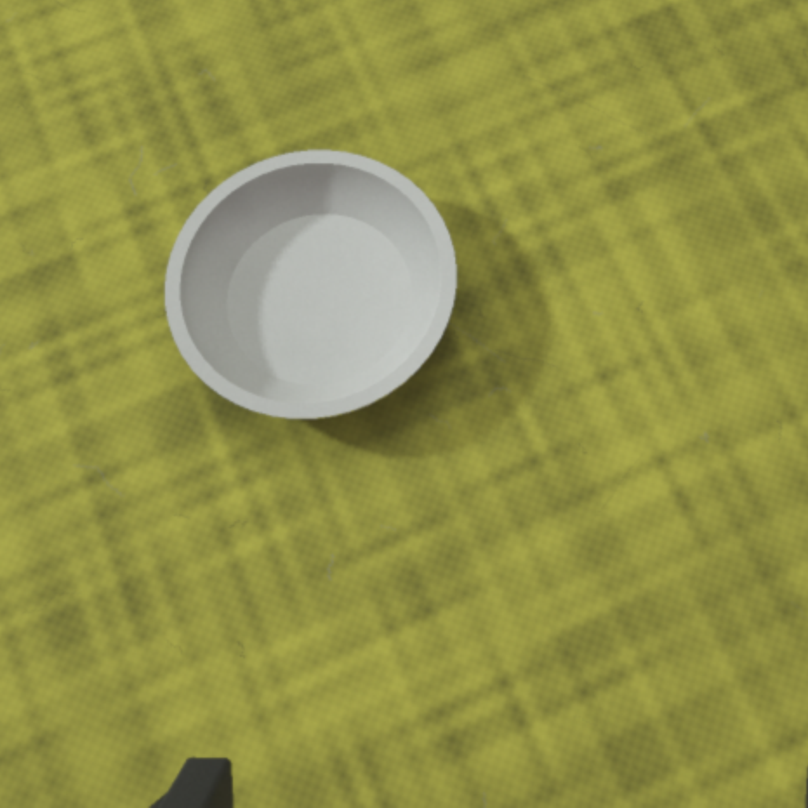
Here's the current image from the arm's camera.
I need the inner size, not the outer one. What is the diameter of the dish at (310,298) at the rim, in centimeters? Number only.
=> 5.8
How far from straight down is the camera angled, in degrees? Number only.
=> 18
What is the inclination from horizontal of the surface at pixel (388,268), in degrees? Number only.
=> 0
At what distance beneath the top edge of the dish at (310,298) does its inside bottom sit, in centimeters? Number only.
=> 1.1
